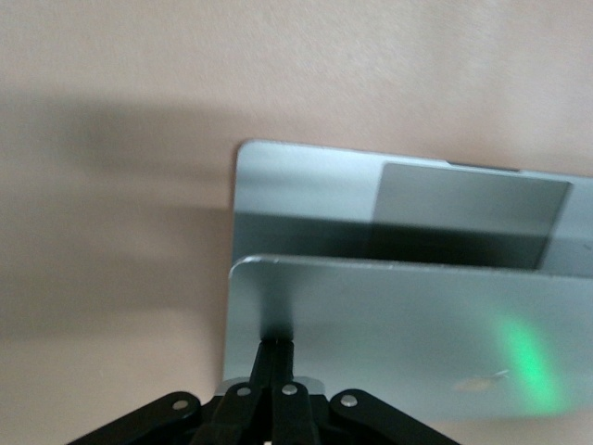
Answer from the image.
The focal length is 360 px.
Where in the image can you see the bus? I don't see any bus in this image.
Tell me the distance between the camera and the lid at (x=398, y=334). 17.0 centimeters
